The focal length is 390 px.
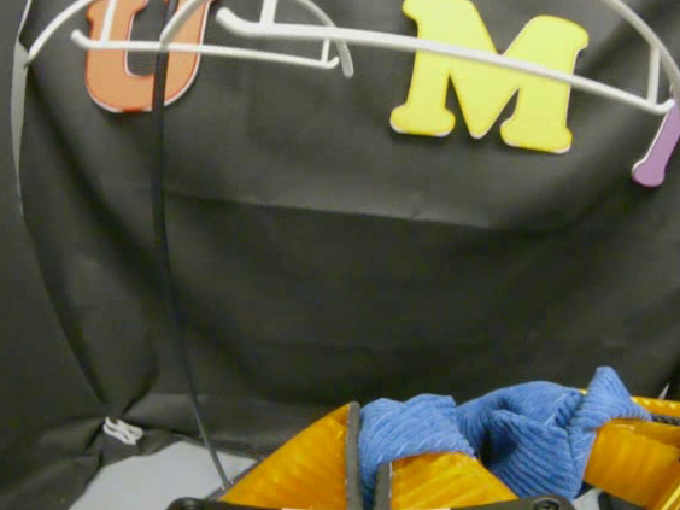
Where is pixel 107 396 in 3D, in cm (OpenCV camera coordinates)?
(-58.9, 40.4, 78.3)

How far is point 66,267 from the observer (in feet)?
2.361

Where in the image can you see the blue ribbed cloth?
(499,432)

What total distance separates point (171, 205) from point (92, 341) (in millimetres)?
448

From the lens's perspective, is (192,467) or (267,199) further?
(192,467)

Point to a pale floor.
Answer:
[142, 505]

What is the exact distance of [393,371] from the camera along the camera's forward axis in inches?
29.19

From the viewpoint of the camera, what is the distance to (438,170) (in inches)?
23.72

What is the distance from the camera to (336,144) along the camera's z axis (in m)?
0.603

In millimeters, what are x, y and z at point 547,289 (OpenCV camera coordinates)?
(397, 81, 662)

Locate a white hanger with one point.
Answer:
(444, 41)

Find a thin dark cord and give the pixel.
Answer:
(158,198)

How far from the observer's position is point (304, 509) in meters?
0.073

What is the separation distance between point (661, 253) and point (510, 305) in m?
0.378

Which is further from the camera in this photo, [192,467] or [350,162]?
[192,467]

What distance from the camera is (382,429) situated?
11.5 centimetres

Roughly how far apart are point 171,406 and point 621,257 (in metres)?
1.098

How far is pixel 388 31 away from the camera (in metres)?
0.537

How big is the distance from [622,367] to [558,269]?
0.427m

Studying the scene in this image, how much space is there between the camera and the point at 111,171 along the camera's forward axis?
0.642 metres
